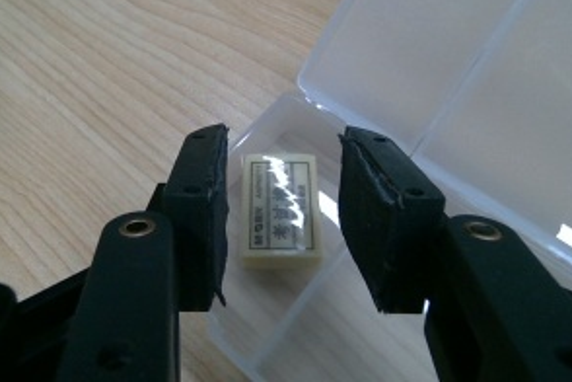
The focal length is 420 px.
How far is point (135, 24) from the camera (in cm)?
18.2
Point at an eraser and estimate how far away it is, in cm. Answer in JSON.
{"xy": [281, 240], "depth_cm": 11.9}
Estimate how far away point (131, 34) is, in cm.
17.9
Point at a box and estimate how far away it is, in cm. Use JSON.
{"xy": [487, 55], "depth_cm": 11.6}
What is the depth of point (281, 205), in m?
0.124
